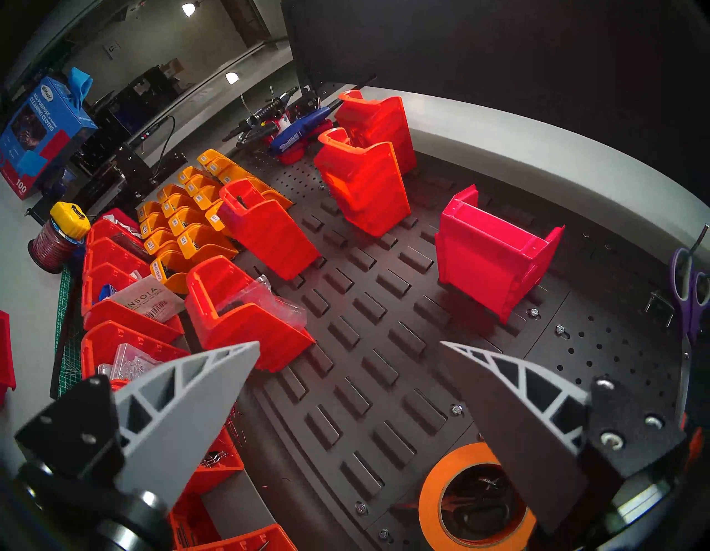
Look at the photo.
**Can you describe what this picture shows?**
A two-fingered gripper is held over a dark work surface with red and yellow plastic bins, a roll of tape and a pair of scissors around it.

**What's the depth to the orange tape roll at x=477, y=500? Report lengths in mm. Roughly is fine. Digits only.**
214

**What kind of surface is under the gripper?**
It is a dark panel with rows of raised rectangular ridges and some small holes.

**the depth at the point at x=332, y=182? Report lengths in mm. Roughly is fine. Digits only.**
389

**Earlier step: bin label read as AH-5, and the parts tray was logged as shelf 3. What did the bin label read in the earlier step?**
AH-5

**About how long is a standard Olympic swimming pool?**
50 metres

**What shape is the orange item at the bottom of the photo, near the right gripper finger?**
A round ring

